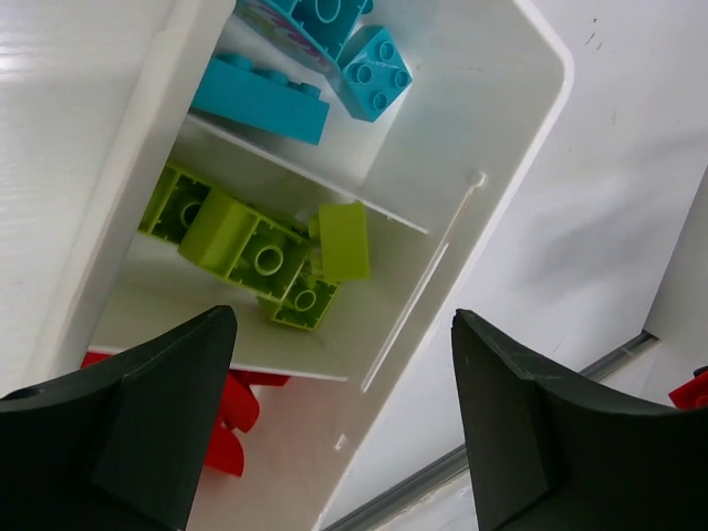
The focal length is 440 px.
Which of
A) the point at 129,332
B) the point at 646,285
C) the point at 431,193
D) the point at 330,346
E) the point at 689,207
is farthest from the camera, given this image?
the point at 646,285

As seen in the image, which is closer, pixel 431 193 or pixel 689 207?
pixel 431 193

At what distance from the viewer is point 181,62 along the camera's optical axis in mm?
104

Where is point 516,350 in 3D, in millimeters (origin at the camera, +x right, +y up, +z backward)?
(38, -19, -102)

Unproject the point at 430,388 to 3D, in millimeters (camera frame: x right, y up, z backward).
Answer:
(70, -109, -398)

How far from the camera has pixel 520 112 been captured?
190mm

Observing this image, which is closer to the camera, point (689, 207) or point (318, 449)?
point (318, 449)

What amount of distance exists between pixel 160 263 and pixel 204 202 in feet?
0.16

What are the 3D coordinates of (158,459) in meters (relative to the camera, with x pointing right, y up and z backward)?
(-0.043, -0.042, -0.096)

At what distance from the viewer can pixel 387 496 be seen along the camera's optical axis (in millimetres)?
440

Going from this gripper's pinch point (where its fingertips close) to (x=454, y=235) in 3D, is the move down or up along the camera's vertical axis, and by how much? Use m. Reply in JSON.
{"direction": "up", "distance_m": 0.033}

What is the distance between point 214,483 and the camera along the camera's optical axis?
0.23m

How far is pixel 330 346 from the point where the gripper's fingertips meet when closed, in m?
0.10

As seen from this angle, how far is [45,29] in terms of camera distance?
0.16m

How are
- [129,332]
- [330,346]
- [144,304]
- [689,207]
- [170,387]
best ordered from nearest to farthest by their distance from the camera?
[170,387] < [129,332] < [144,304] < [330,346] < [689,207]

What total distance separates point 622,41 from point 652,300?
1.363 ft

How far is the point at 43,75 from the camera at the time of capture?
0.16 meters

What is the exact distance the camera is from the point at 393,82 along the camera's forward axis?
0.694ft

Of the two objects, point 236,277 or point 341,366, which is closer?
point 236,277

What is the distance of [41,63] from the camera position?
159 mm

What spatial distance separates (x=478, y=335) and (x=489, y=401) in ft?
0.06

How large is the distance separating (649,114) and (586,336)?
0.27 m

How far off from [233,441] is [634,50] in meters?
0.41

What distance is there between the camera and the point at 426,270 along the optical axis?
20.9cm

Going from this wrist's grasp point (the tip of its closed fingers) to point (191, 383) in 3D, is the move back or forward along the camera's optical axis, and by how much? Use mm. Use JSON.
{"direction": "back", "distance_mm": 36}

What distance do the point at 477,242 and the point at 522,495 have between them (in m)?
0.13

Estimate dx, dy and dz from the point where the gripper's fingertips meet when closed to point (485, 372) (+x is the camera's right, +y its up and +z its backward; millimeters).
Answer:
(38, -8, 44)
